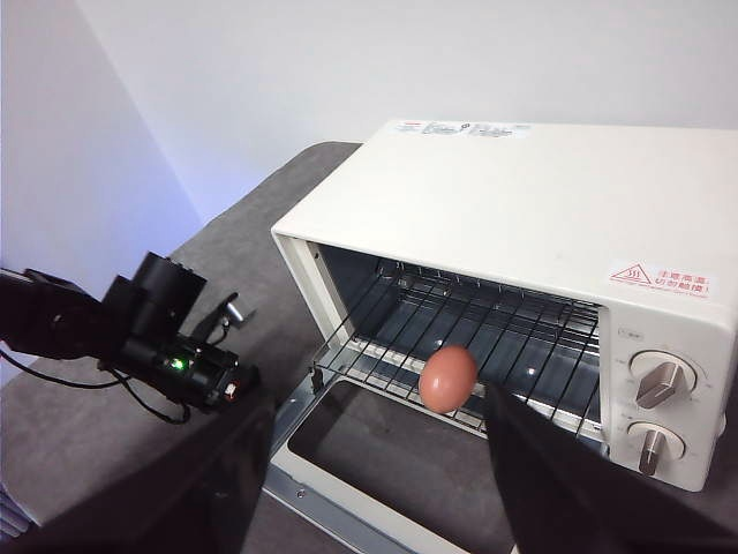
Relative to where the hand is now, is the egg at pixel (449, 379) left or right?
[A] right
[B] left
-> A
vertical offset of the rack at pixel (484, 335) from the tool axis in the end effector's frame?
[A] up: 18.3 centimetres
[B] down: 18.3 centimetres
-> B
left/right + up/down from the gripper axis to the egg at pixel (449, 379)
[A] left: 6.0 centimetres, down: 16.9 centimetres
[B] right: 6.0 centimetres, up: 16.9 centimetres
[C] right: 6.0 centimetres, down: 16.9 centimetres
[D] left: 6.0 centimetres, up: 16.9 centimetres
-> C
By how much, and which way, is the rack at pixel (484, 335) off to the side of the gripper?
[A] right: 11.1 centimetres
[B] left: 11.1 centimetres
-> A
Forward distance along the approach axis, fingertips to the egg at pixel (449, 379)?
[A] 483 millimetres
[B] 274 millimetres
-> B
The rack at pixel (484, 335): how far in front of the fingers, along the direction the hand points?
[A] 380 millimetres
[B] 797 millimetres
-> A
